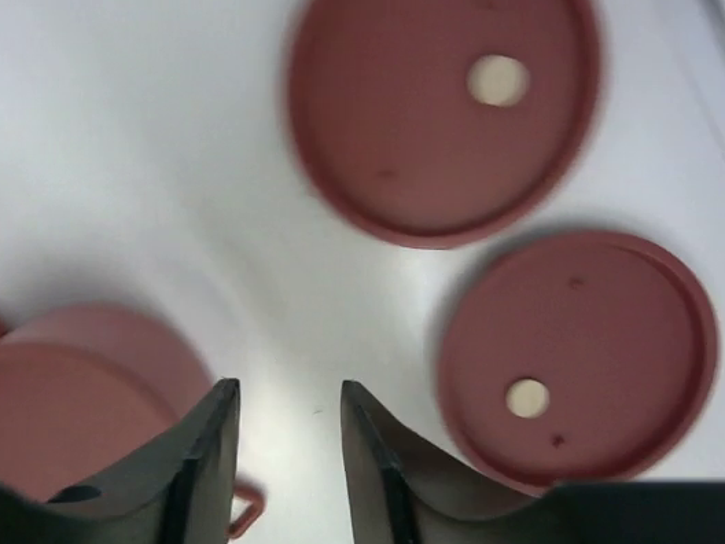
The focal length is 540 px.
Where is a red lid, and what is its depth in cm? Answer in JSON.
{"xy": [444, 103], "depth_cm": 25.1}
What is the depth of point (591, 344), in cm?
28.0
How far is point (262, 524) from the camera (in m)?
0.333
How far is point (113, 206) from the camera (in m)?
0.280
